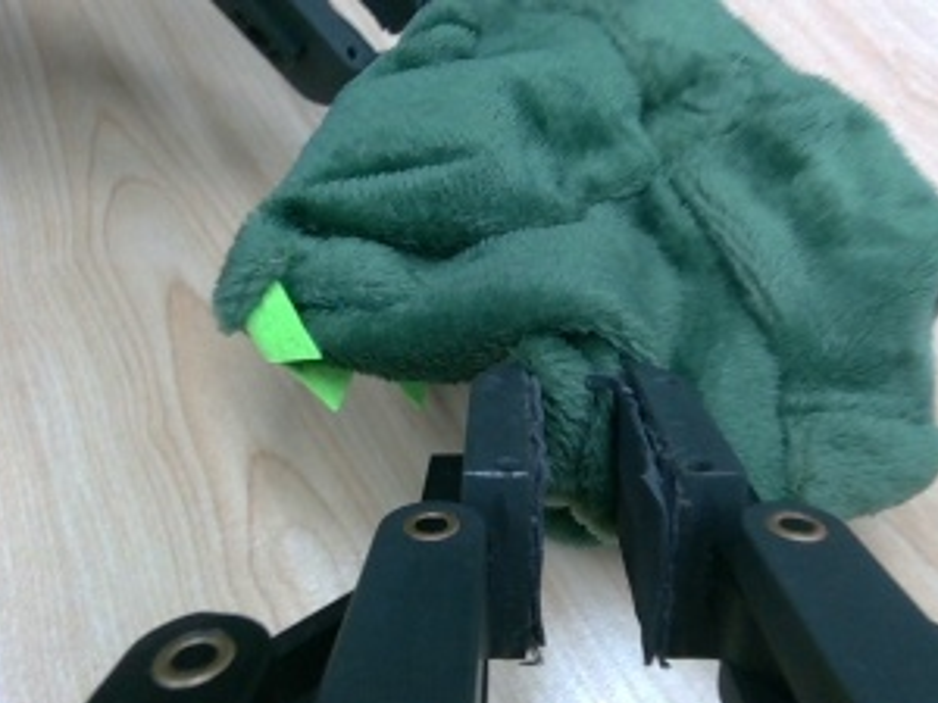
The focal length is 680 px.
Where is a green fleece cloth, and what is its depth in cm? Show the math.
Pixel: (583, 195)
Opposite edges: (341, 95), (932, 420)
Size in pixels = √((932 − 341)² + (420 − 95)²) = 674 px
Physical size ≈ 13.5 cm
Depth = focal length × physical size / size in pixels = 680 × 13.5 / 674 = 13.6 cm
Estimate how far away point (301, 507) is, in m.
0.155
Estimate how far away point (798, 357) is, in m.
0.131
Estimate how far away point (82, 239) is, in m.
0.184
